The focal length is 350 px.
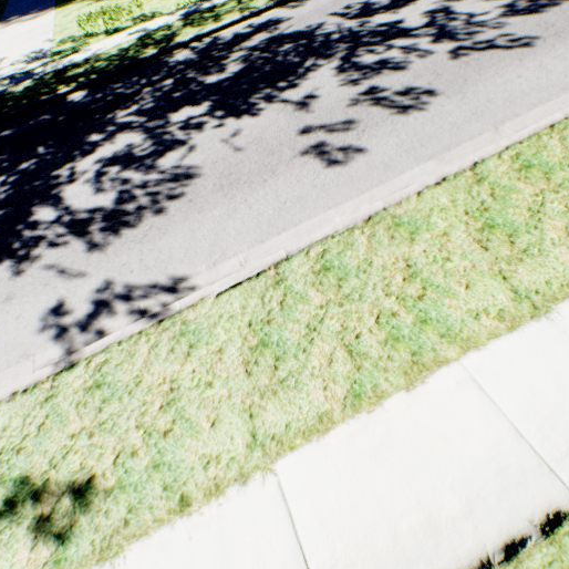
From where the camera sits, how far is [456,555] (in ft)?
7.39

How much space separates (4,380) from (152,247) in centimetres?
226

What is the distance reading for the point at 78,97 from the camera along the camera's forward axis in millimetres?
9477

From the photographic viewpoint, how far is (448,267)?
3477mm

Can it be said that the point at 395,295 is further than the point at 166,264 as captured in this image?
No

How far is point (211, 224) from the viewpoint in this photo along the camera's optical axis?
16.5ft

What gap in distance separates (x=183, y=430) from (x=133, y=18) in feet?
50.8

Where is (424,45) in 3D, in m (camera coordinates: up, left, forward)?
(4.54, -2.68, 6.49)

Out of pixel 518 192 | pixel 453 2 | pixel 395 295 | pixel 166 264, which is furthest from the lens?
pixel 453 2

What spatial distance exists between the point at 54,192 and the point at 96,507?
5.72m

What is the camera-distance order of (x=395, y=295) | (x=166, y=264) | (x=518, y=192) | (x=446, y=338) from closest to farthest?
1. (x=446, y=338)
2. (x=395, y=295)
3. (x=518, y=192)
4. (x=166, y=264)

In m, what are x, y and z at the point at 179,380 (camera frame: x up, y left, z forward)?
(-0.93, 1.01, 3.57)

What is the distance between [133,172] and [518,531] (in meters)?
6.93

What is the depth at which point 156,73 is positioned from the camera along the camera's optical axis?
9.13 m

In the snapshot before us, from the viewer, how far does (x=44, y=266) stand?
17.9ft

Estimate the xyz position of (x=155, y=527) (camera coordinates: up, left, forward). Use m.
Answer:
(-1.88, 0.99, 2.86)

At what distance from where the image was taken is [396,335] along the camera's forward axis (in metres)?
3.21

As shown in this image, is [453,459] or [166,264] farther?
[166,264]

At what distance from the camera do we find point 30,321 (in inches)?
190

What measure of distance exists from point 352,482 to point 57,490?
2.58 meters

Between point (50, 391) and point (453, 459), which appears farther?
point (50, 391)

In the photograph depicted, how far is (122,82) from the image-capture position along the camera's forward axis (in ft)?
30.7

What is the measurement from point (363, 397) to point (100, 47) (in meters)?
13.7
